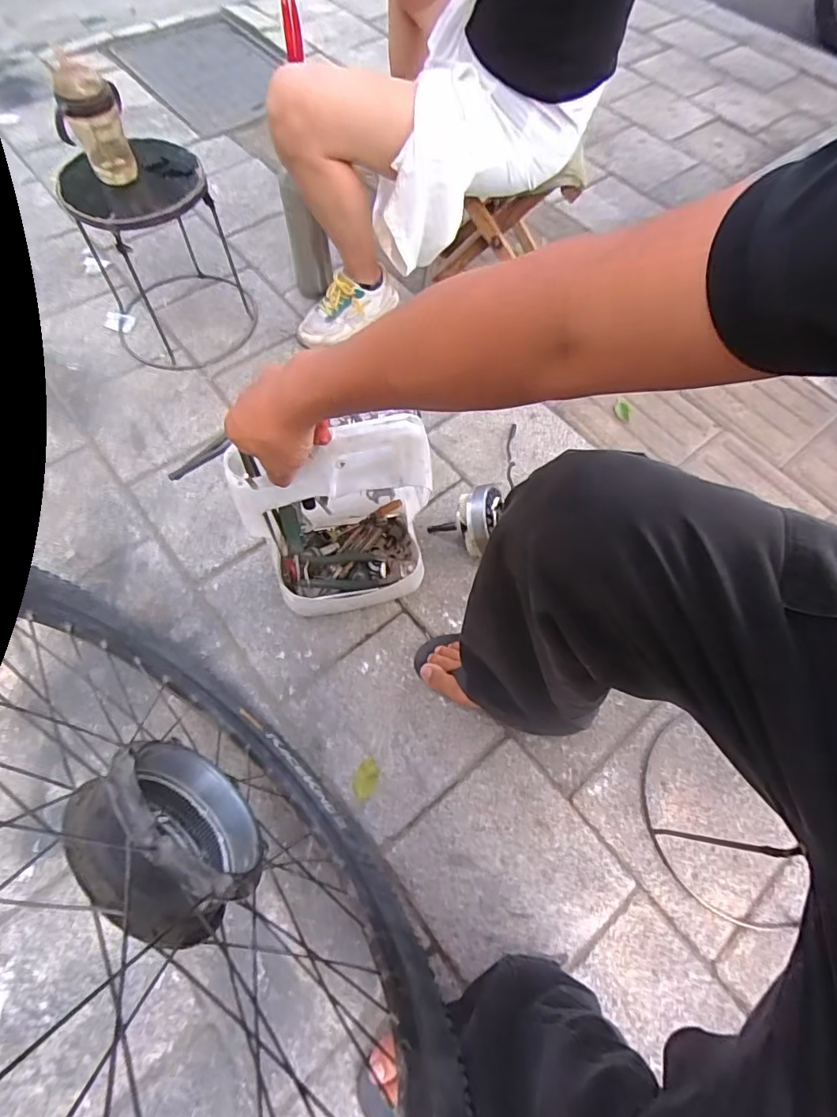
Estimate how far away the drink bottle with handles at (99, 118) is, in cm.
76.8
